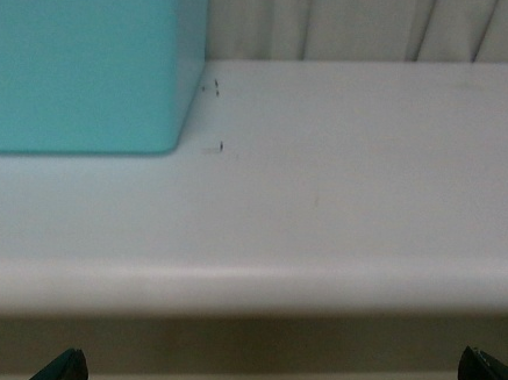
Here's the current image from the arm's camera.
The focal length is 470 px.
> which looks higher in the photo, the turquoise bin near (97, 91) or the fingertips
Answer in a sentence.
In the photo, the turquoise bin near (97, 91) appears higher than the fingertips.
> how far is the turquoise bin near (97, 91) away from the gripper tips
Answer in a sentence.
I'd put it at 24 centimetres.
